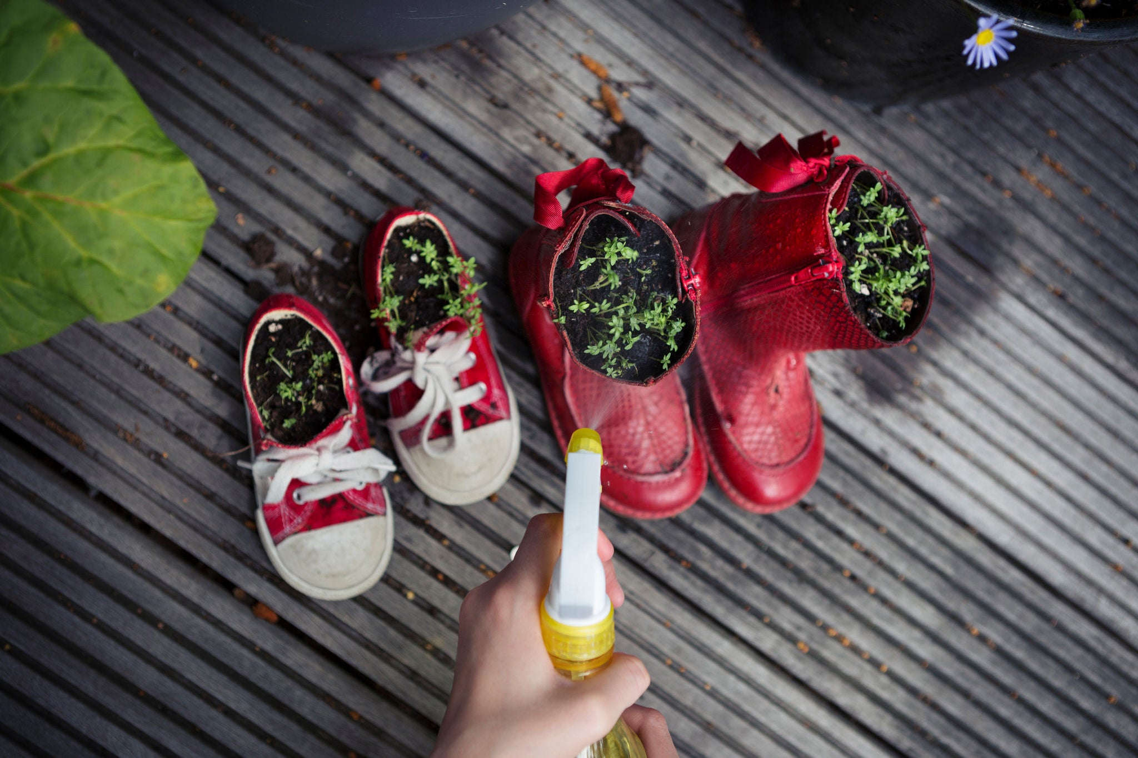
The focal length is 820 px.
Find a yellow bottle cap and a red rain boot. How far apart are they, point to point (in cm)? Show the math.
Yellow bottle cap: pixel (578, 638), depth: about 28.4 cm
Red rain boot: pixel (776, 312), depth: about 39.6 cm
Difference in the image plane: about 15.5 cm
Depth difference = 39.6 - 28.4 = 11.2 cm
Total distance = sqrt(difference in the image plane^2 + depth difference^2) = sqrt(15.5^2 + 11.2^2) = 19.1 cm
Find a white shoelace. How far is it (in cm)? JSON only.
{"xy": [320, 467], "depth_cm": 42.9}
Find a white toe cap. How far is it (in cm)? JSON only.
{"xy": [467, 462], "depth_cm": 45.1}
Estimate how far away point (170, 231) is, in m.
0.30
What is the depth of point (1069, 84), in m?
0.54
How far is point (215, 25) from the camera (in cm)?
46.2
